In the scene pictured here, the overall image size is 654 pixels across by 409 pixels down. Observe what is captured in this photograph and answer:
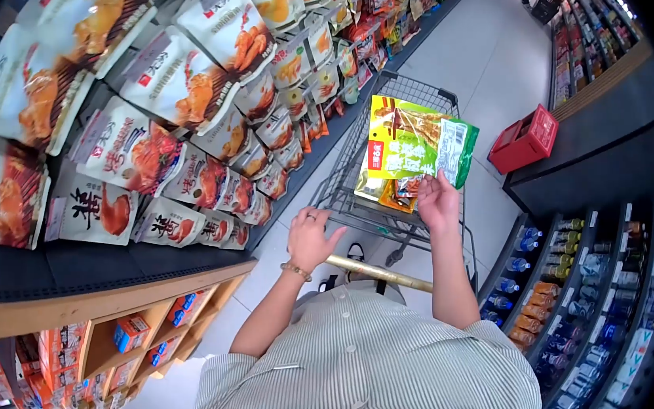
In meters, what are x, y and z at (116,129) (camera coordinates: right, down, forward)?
(-0.414, -0.155, 0.331)

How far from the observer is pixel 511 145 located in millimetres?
1274

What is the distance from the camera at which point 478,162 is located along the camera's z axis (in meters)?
1.615

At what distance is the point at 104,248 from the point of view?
47.5cm

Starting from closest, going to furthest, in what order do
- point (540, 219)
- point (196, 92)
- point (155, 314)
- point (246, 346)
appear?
point (246, 346) < point (196, 92) < point (155, 314) < point (540, 219)

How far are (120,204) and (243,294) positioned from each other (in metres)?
1.295

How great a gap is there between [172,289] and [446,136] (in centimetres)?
87.3

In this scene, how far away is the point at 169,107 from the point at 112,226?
13.15 inches

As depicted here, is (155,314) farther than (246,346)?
Yes

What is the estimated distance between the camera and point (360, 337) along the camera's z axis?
1.083 feet

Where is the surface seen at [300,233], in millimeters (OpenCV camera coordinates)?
(-56, 62, 516)

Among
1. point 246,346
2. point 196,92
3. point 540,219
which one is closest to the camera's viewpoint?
point 246,346

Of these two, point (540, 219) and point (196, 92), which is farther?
point (540, 219)

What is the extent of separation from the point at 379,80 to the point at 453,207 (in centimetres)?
74.1

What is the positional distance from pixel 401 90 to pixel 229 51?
0.822 meters

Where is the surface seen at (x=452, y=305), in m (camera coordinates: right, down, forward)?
(0.239, 0.187, 0.388)

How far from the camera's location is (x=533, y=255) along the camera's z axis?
112.2 cm

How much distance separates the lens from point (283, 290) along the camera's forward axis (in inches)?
18.39

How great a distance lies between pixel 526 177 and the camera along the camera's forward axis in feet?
4.153

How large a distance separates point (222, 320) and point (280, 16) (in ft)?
5.986

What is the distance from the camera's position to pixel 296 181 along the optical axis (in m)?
1.438

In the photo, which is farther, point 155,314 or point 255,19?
point 155,314

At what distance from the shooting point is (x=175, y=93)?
0.390 meters
